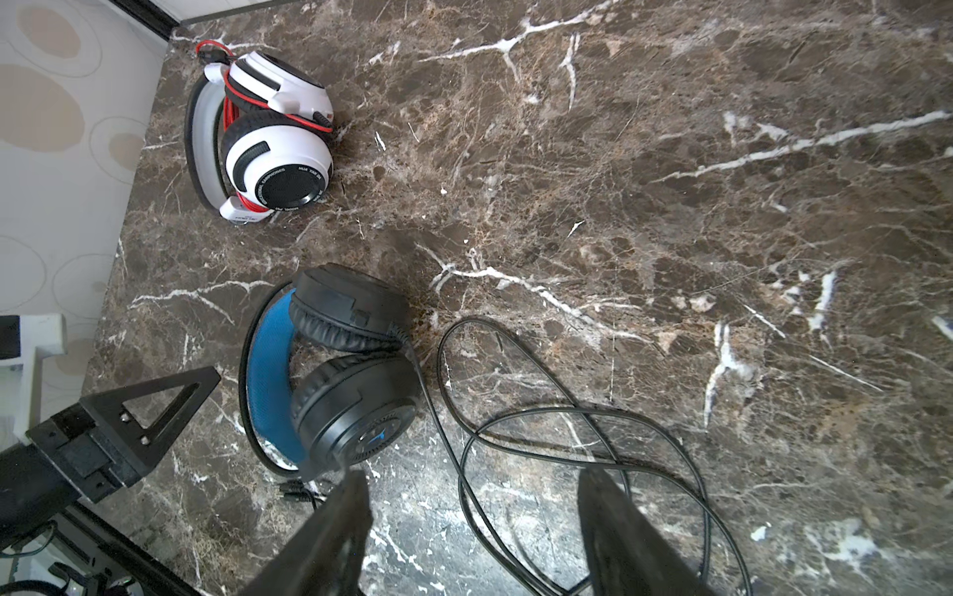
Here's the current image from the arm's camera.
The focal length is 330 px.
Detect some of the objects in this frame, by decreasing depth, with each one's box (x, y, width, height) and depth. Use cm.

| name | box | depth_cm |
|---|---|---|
| black cable | [278, 479, 48, 32] | 34.5 |
| white headphones | [185, 52, 149, 171] | 30.4 |
| black headphones | [238, 264, 182, 217] | 23.4 |

